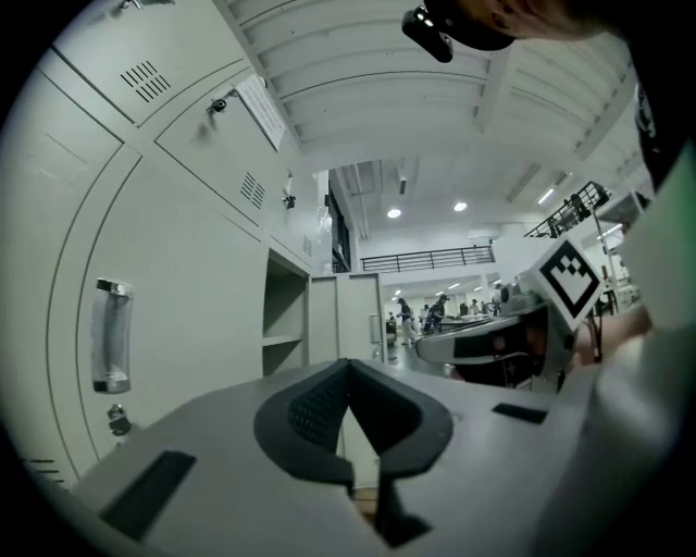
[request] Determine whether point (243, 320) is located at a distance greater than 0.11 m from the camera.
[reply] yes
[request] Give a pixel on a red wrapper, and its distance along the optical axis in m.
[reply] no red wrapper in this image
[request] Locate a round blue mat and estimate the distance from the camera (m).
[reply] round blue mat not visible
